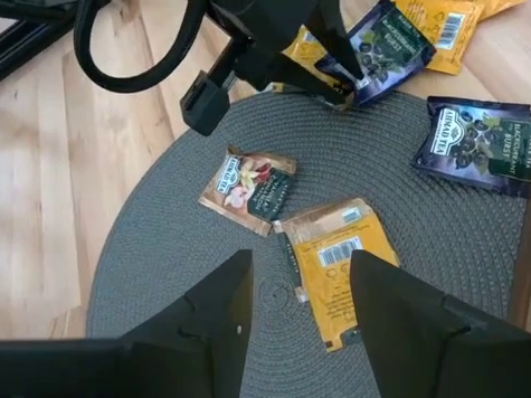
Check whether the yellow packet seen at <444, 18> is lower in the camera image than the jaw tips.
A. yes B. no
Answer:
B. no
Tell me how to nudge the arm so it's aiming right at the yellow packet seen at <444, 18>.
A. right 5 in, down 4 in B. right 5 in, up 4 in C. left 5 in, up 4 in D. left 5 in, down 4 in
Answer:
B. right 5 in, up 4 in
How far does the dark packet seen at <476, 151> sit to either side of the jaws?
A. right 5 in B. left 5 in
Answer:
A. right 5 in
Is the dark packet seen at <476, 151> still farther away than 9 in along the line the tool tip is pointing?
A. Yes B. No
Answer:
B. No
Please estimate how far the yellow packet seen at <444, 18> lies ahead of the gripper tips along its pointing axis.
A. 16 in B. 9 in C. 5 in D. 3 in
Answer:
B. 9 in
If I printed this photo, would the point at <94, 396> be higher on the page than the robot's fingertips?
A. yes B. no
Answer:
B. no
